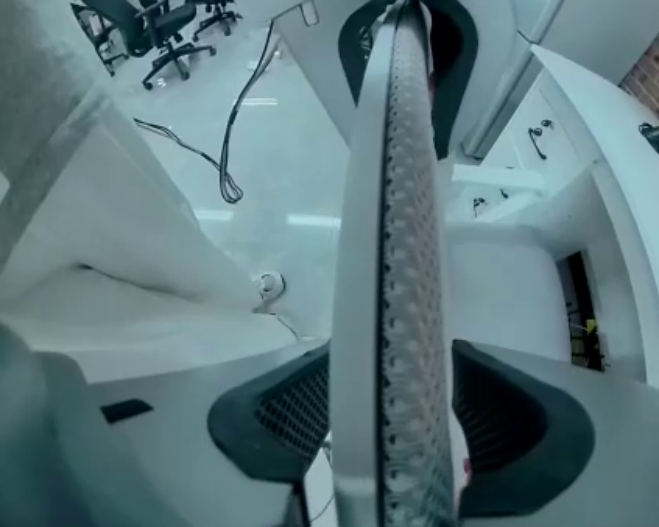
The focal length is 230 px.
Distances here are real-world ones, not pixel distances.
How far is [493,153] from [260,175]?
98.6cm

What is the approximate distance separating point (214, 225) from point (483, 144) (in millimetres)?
1324

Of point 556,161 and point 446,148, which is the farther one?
point 556,161

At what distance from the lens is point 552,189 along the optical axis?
358mm

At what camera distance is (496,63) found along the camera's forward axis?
2.41 inches

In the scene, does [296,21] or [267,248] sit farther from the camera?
[267,248]

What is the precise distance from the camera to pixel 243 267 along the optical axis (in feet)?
3.07

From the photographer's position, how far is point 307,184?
102.1cm

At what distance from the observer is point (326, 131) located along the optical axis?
3.663 feet

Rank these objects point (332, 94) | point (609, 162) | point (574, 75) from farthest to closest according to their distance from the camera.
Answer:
1. point (574, 75)
2. point (609, 162)
3. point (332, 94)

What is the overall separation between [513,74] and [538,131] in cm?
44.7

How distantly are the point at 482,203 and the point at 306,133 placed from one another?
3.035 feet

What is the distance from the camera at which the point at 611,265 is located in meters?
0.43

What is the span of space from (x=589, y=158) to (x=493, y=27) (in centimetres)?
47.0

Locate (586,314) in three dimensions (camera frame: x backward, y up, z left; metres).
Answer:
(-0.668, -0.293, -1.133)

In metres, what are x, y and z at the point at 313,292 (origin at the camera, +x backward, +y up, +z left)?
(-0.874, -0.104, 0.057)

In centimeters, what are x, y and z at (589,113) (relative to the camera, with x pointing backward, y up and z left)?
(-20.3, 27.2, -46.6)

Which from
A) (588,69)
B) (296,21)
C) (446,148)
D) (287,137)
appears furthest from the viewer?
(287,137)

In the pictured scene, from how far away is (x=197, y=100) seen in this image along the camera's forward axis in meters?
1.32

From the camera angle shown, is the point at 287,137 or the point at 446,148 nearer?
the point at 446,148

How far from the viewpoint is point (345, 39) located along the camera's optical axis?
72mm

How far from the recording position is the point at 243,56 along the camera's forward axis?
1443 mm

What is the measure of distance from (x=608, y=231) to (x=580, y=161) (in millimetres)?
471
